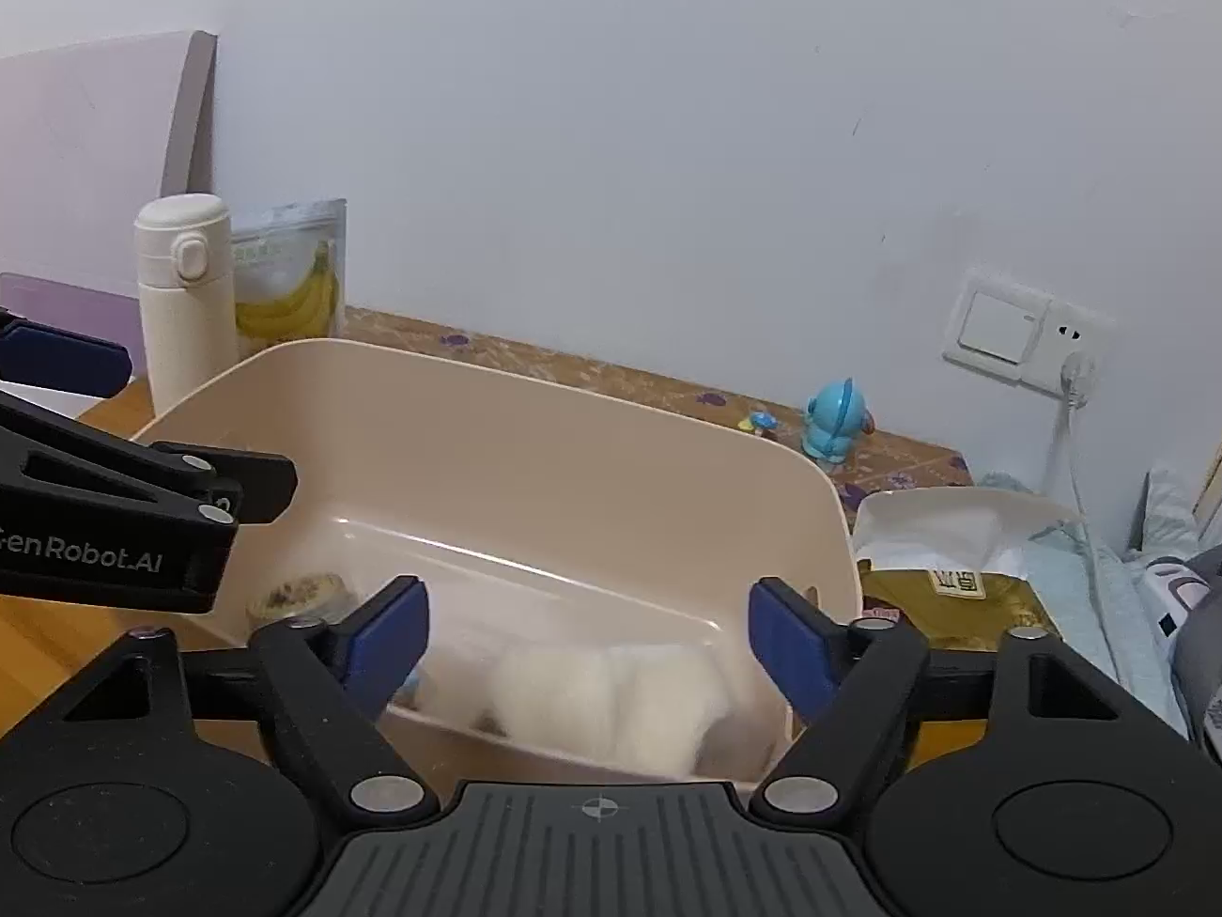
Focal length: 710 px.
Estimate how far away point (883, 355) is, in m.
0.598
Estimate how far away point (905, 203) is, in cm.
53.3
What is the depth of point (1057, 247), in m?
0.513
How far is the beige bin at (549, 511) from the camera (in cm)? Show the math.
Actual size ≈ 14.1 cm
Edge pixels: (462, 651), (538, 380)
Size in pixels = √((538 − 462)² + (651 − 380)²) = 281 px
Depth = focal length × actual size ÷ size in pixels = 710 × 14.1 ÷ 281 = 35.6 cm
